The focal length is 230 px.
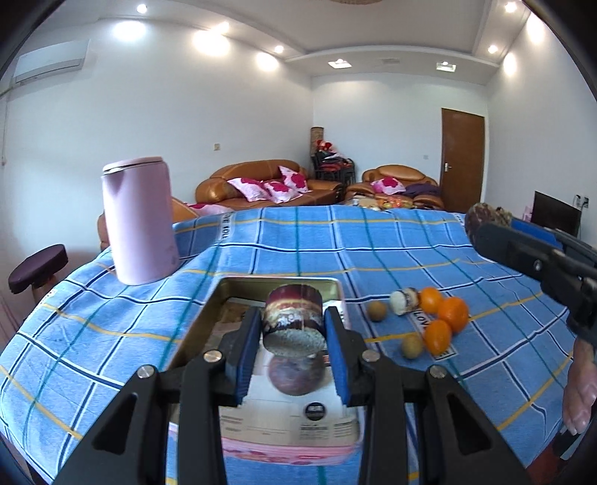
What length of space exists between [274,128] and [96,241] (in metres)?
3.008

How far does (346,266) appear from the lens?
39.0 centimetres

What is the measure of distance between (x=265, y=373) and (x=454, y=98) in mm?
4889

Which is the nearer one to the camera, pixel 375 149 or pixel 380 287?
pixel 380 287

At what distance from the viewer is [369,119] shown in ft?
11.925

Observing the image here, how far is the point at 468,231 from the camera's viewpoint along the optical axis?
99 millimetres

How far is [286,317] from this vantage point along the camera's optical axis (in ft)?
0.355

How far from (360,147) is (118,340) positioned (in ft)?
14.979

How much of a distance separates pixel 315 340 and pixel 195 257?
1.173 feet

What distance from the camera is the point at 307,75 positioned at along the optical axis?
366.2cm

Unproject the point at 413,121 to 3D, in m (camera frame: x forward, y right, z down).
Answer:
(3.241, 2.243, -2.480)

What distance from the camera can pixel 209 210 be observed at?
1399 mm

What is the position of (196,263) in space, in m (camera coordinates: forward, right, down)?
(0.386, -0.171, 0.015)

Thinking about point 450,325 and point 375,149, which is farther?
point 375,149

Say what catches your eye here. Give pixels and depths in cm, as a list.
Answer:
- cut dark purple fruit (293,317): 10.8 cm
- pink kettle (138,220): 31.1 cm
- round purple fruit (297,375): 15.9 cm
- open pink tin box (328,285): 27.2 cm

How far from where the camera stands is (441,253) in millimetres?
420

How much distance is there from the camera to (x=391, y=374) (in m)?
0.066

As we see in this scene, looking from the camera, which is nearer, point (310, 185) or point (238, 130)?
point (238, 130)
